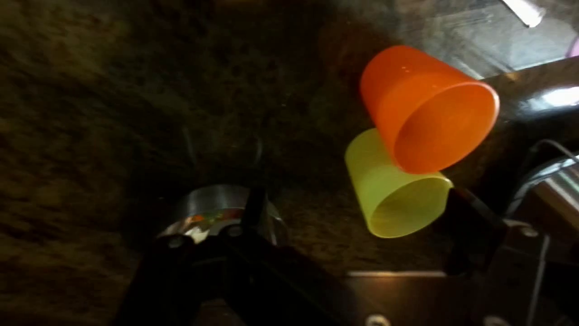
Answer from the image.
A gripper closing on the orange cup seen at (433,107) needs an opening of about 4.0 inches.
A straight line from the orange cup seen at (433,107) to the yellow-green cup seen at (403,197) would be 3.5 inches long.
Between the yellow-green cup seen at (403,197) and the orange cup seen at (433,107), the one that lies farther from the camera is the yellow-green cup.
